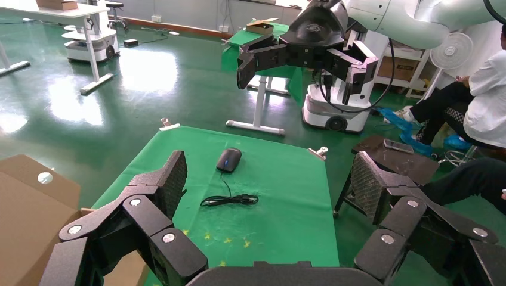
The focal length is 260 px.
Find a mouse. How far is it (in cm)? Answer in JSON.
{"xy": [229, 160], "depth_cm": 78.0}
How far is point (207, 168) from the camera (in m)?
0.781
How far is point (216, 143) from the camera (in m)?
0.897
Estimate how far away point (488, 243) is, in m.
0.085
